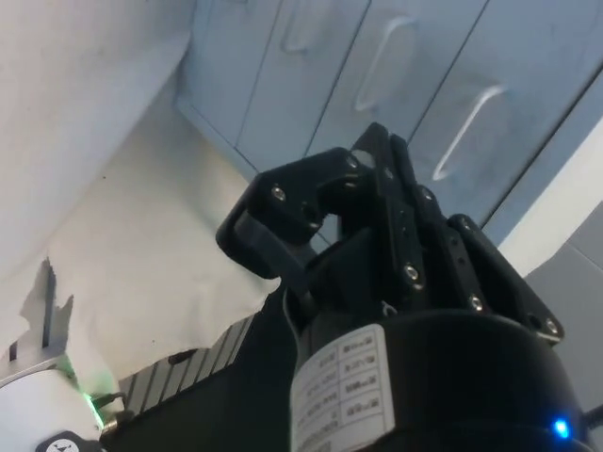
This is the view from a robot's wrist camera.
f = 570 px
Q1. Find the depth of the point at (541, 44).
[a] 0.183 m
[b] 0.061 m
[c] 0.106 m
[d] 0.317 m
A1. d

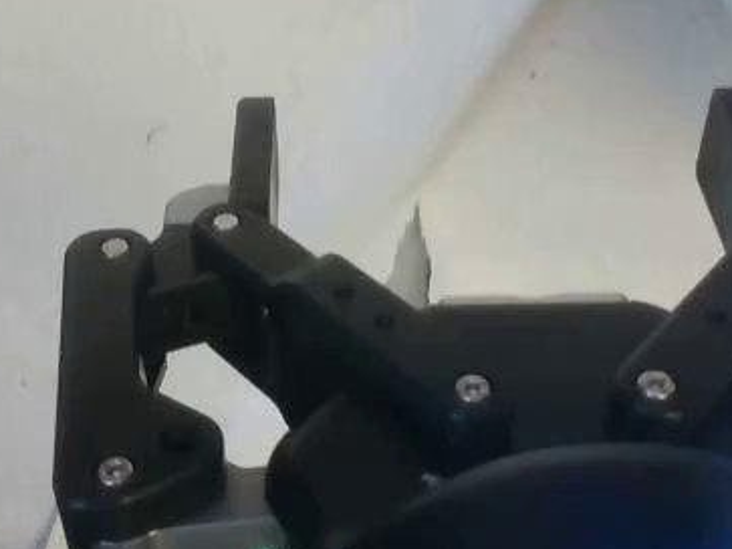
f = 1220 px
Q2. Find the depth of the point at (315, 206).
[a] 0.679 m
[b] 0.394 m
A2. a

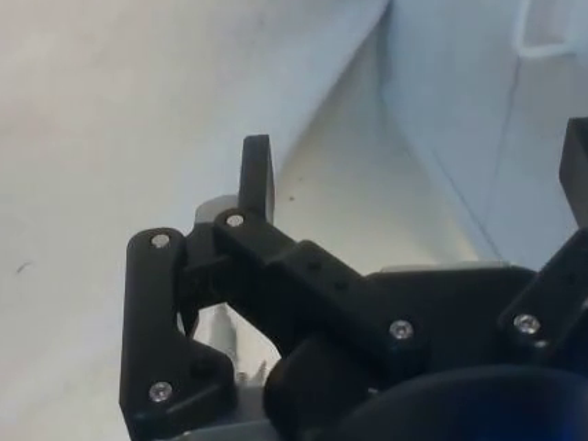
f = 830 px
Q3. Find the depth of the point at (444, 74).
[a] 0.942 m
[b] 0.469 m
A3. b

